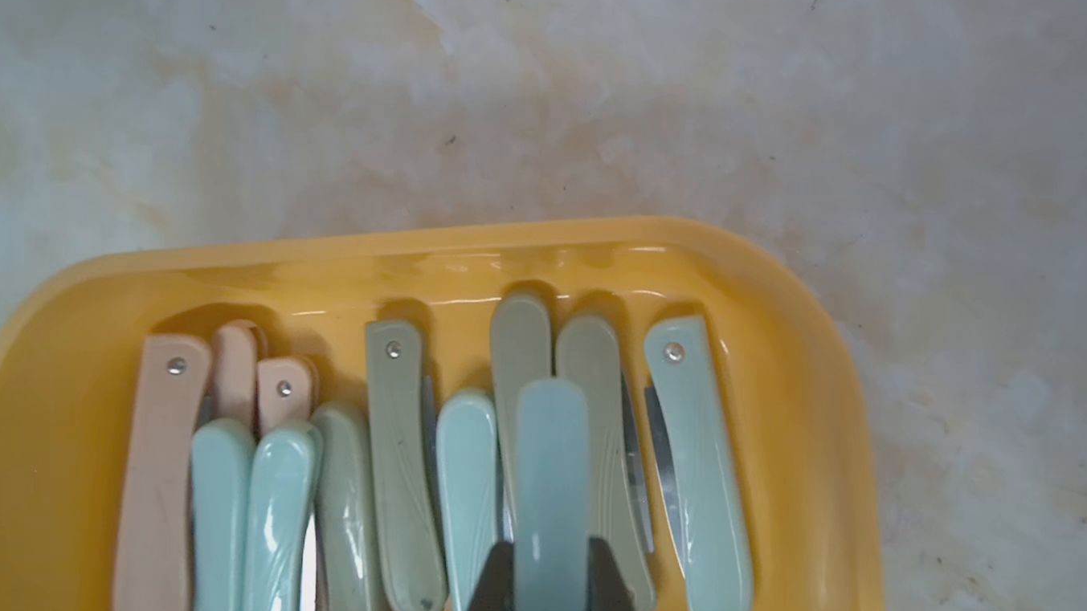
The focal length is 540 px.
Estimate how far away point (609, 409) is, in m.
0.180
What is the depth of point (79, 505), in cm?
16.4
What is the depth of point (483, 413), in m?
0.187
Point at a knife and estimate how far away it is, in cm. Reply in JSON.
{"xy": [689, 437], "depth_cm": 18.0}
